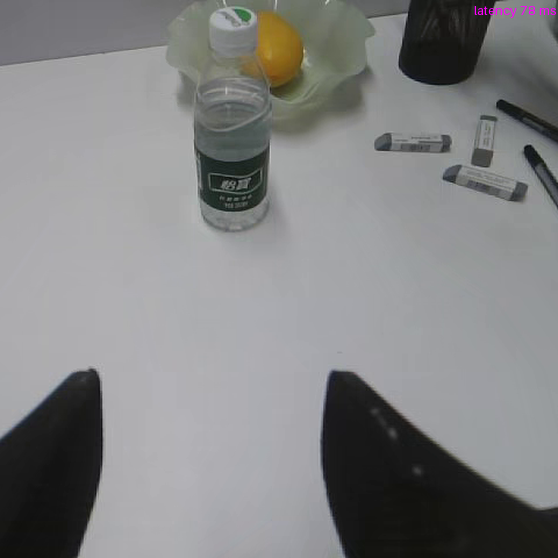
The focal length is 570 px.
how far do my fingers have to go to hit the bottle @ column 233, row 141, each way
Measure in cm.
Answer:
Estimate: 2.1 cm right, 0.7 cm up and 31.7 cm forward.
